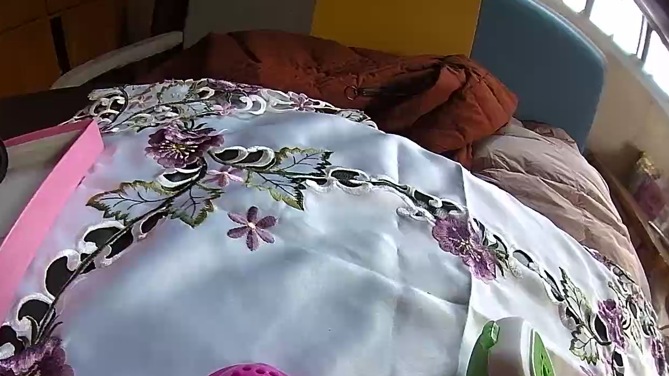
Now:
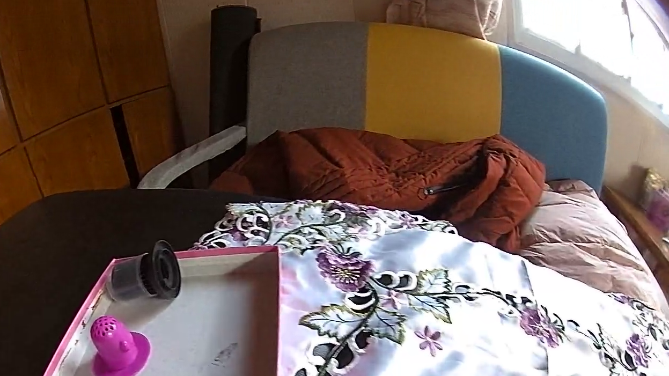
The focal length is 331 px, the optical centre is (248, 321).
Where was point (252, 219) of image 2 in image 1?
[108, 102]
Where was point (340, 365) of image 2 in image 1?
[111, 254]
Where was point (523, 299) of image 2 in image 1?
[447, 205]
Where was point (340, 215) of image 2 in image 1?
[208, 92]
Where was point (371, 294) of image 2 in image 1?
[198, 170]
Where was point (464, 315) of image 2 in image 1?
[332, 203]
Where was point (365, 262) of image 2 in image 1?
[212, 136]
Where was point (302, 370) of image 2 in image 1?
[63, 259]
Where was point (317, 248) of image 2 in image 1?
[161, 124]
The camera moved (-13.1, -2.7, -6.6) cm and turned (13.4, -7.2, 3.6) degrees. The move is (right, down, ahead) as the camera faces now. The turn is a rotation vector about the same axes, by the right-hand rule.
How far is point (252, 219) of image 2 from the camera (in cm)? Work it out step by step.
Same point in image 1: (108, 102)
Lens distortion: too large to triangulate
Estimated depth ≈ 40.7 cm
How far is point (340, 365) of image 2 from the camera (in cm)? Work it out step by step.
Same point in image 1: (111, 254)
Lens distortion: too large to triangulate
Estimated depth ≈ 25.5 cm
